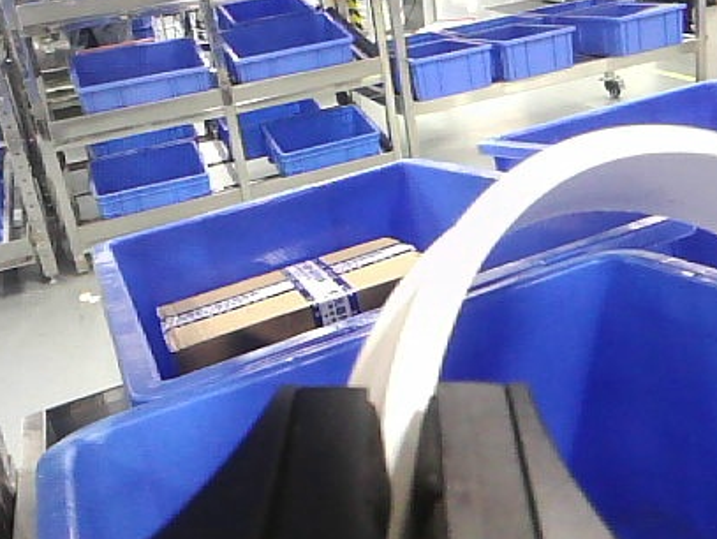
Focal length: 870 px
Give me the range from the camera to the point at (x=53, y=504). About 14.0 inches
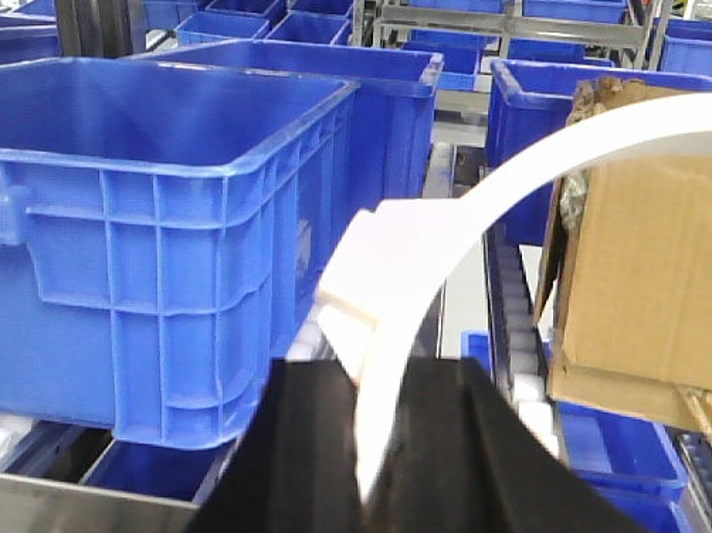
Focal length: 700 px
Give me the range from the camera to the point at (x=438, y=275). About 4.3 inches
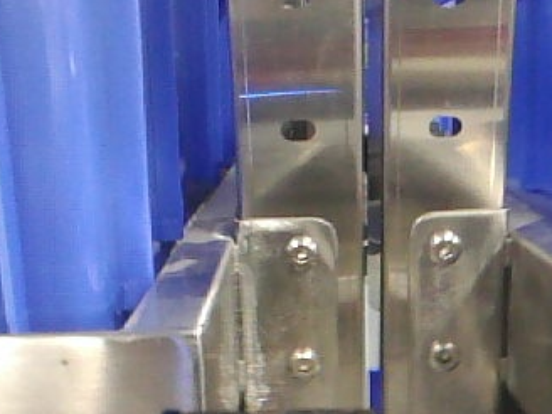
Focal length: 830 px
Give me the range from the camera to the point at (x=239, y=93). About 13.0 inches
